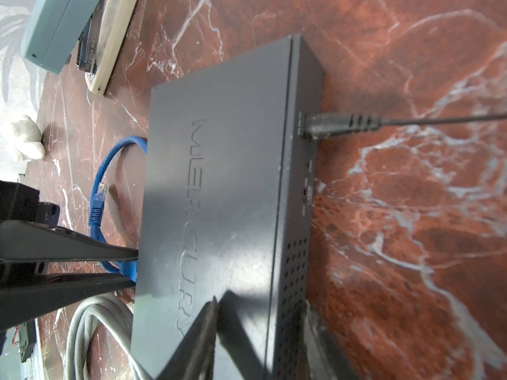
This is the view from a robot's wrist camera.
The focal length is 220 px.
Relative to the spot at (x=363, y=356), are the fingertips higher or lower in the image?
In the image, the fingertips appear higher than the spot at (x=363, y=356).

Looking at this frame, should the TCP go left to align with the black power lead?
nope

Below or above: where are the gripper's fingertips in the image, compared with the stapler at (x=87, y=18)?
In the image, the gripper's fingertips are below the stapler at (x=87, y=18).

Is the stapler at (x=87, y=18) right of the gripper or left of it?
My answer: left.

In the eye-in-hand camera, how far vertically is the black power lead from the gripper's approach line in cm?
You need 6.9 cm up.

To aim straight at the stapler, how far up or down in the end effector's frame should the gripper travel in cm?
The stapler is 12.7 cm up.

